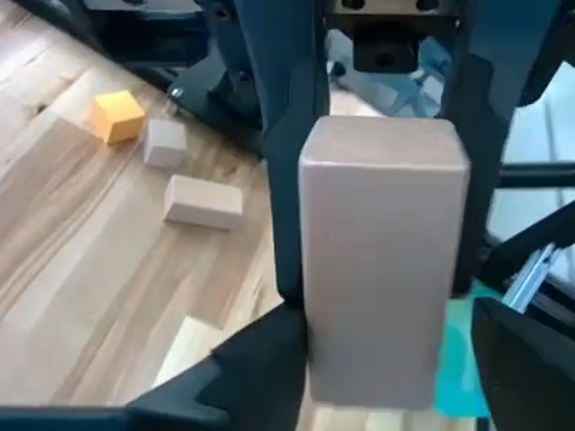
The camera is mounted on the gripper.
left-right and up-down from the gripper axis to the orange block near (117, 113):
left: 21.7 centimeters and up: 2.3 centimeters
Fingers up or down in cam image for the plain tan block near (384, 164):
up
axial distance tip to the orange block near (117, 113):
31.1 centimeters
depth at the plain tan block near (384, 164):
8.1 centimeters
